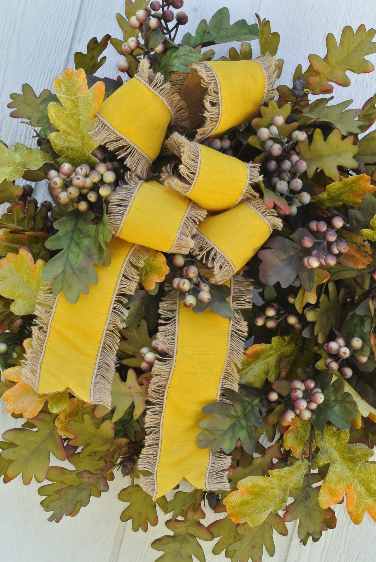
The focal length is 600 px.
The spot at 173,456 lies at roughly 59 cm from the camera.
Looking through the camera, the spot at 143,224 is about 54 cm away.
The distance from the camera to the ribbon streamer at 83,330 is 57 cm.
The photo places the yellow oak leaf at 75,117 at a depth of 54 cm.
